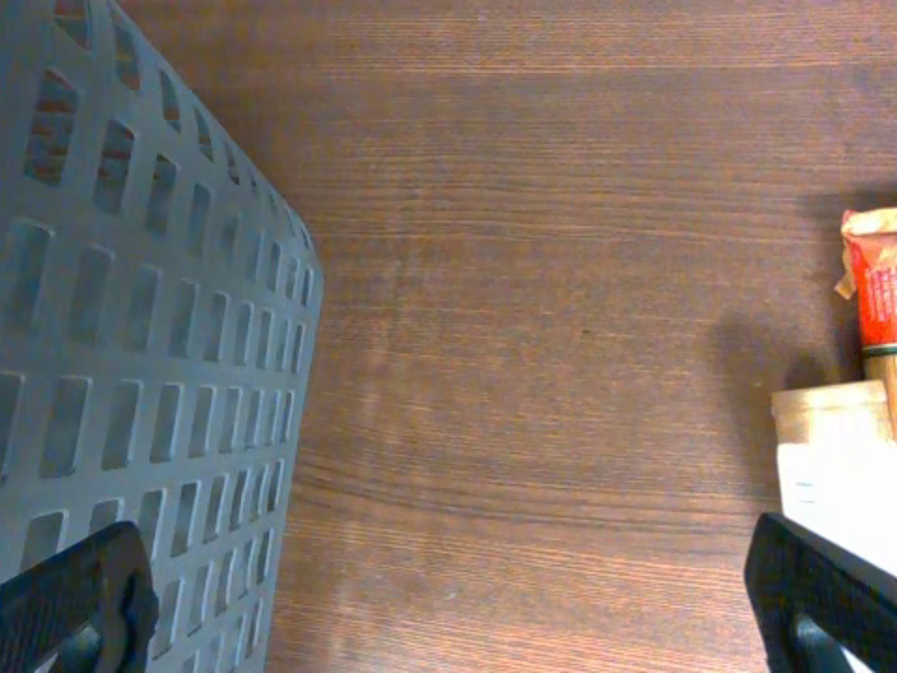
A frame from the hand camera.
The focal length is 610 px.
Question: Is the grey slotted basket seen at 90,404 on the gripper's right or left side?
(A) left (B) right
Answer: (A) left

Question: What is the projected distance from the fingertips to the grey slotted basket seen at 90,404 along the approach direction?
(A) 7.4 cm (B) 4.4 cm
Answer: (A) 7.4 cm

